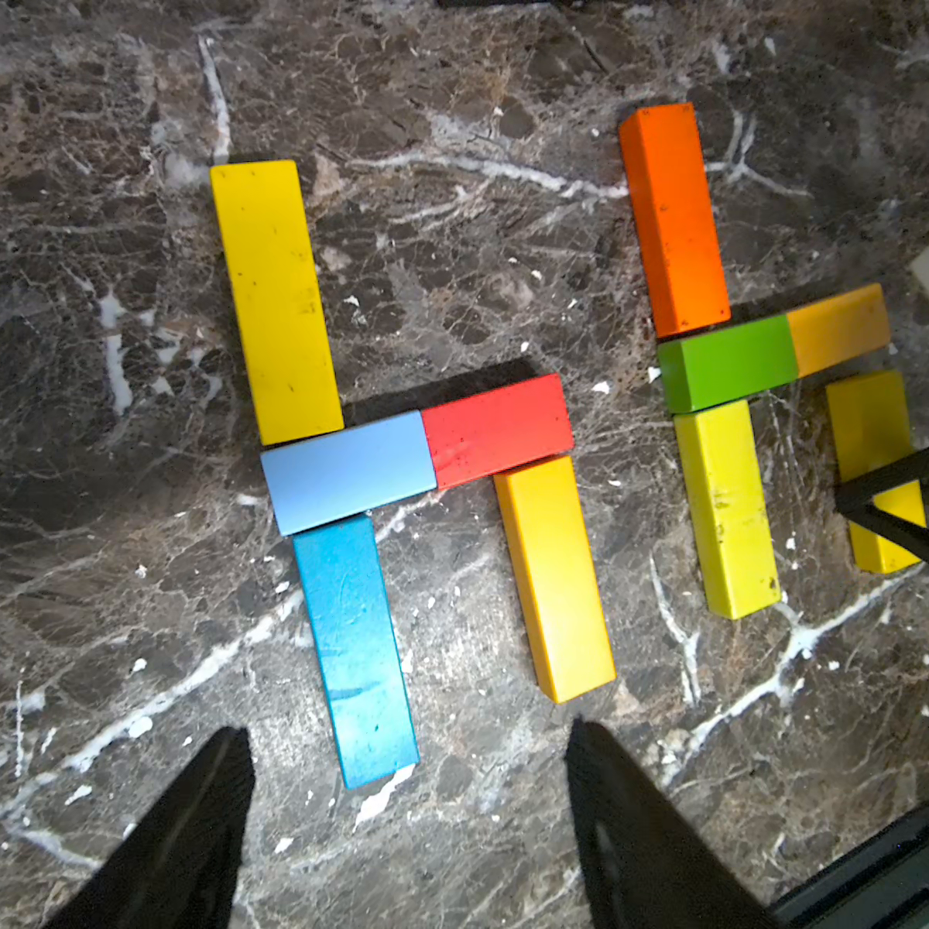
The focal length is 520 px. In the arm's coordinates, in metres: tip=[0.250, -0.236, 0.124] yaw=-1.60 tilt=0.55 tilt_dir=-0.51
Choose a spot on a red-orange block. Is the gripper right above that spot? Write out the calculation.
Red-orange block: pixel (670, 201)
Going straight down, the gripper lands at: (329, 606)
Offset right in the image ≈ 0.145 m
Offset up in the image ≈ 0.151 m
Image right, in the arm's axes = (cos(yaw), sin(yaw)) = (cos(-1.60), sin(-1.60)) = (-0.029, -1.000)
Image up, in the arm's axes = (-sin(yaw), cos(yaw)) = (1.000, -0.029)
Move = offset right · image right + offset up · image up = 0.145 · (-0.029, -1.000) + 0.151 · (1.000, -0.029) = (0.147, -0.149) m
New position = tip + move = (0.250, -0.236) + (0.147, -0.149) = (0.397, -0.385) m
Distance to move = √(0.147² + (-0.149)²) = 0.209 m
Lined up (within 0.02 m)? 0.209 ≥ 0.02, so no
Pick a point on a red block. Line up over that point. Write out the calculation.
Red block: pixel (504, 427)
Going straight down, the gripper lands at: (329, 606)
Offset right in the image ≈ 0.067 m
Offset up in the image ≈ 0.061 m
Image right, in the arm's axes = (cos(yaw), sin(yaw)) = (cos(-1.60), sin(-1.60)) = (-0.029, -1.000)
Image up, in the arm's axes = (-sin(yaw), cos(yaw)) = (1.000, -0.029)
Move = offset right · image right + offset up · image up = 0.067 · (-0.029, -1.000) + 0.061 · (1.000, -0.029) = (0.059, -0.069) m
New position = tip + move = (0.250, -0.236) + (0.059, -0.069) = (0.309, -0.305) m
Distance to move = √(0.059² + (-0.069)²) = 0.091 m
Lined up to begin with (within 0.02 m)? 0.091 ≥ 0.02, so no
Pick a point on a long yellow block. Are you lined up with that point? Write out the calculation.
Long yellow block: pixel (546, 536)
Going straight down, the gripper lands at: (329, 606)
Offset right in the image ≈ 0.086 m
Offset up in the image ≈ 0.021 m
Image right, in the arm's axes = (cos(yaw), sin(yaw)) = (cos(-1.60), sin(-1.60)) = (-0.029, -1.000)
Image up, in the arm's axes = (-sin(yaw), cos(yaw)) = (1.000, -0.029)
Move = offset right · image right + offset up · image up = 0.086 · (-0.029, -1.000) + 0.021 · (1.000, -0.029) = (0.019, -0.087) m
New position = tip + move = (0.250, -0.236) + (0.019, -0.087) = (0.269, -0.323) m
Distance to move = √(0.019² + (-0.087)²) = 0.089 m
Lined up (within 0.02 m)? 0.089 ≥ 0.02, so no
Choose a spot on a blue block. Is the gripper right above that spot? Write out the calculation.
Blue block: pixel (339, 566)
Going straight down, the gripper lands at: (329, 606)
Offset right in the image ≈ 0.004 m
Offset up in the image ≈ 0.013 m
Image right, in the arm's axes = (cos(yaw), sin(yaw)) = (cos(-1.60), sin(-1.60)) = (-0.029, -1.000)
Image up, in the arm's axes = (-sin(yaw), cos(yaw)) = (1.000, -0.029)
Move = offset right · image right + offset up · image up = 0.004 · (-0.029, -1.000) + 0.013 · (1.000, -0.029) = (0.013, -0.004) m
New position = tip + move = (0.250, -0.236) + (0.013, -0.004) = (0.263, -0.240) m
Distance to move = √(0.013² + (-0.004)²) = 0.014 m
Lined up (within 0.02 m)? 0.014 < 0.02, so yes
